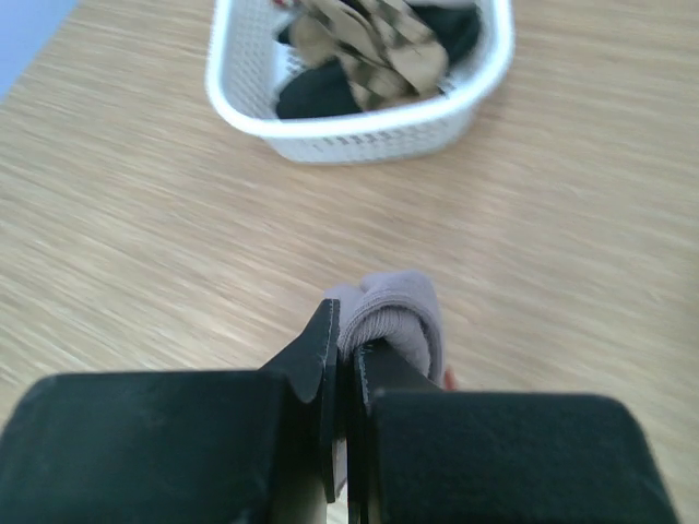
Question: Camera-to-point (603, 154) range, in cm? Number only.
Answer: 35.3

Question: Let me know the depth of point (612, 76). Report lengths in cm. Number only.
Answer: 37.6

Question: Could you check which is nearer to the camera, point (630, 49) or point (646, 282)?
Answer: point (646, 282)

Question: hey which is further back, point (117, 44) or point (528, 188)
Answer: point (117, 44)

Question: How far is point (603, 347) from where the picture was taken, in cm? Number only.
Answer: 30.2

Question: How far is it from point (603, 154) over to point (630, 49), in cm? Number only.
Answer: 11.5

